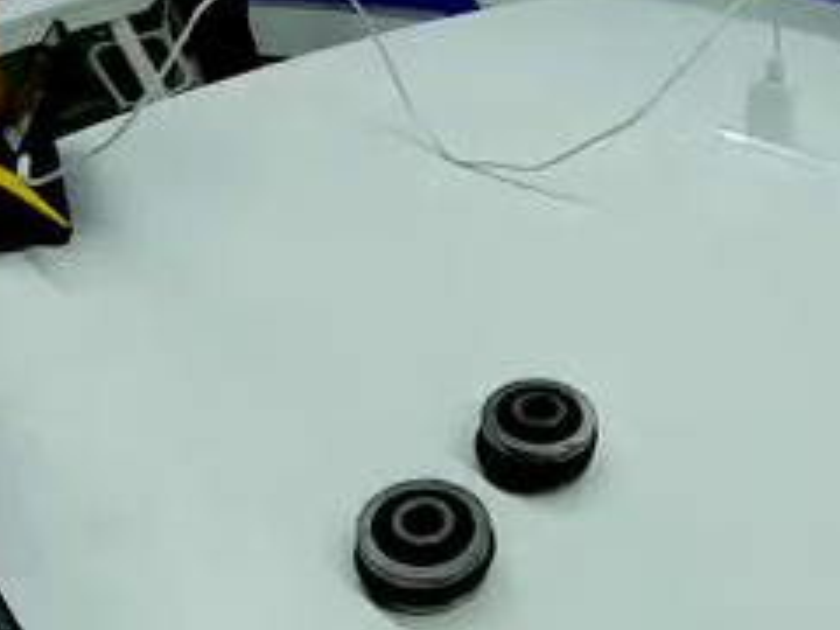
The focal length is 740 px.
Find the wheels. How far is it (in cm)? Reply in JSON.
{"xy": [428, 547], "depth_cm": 20.7}
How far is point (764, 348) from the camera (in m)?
0.305
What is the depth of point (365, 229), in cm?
42.5
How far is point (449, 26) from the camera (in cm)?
91.1
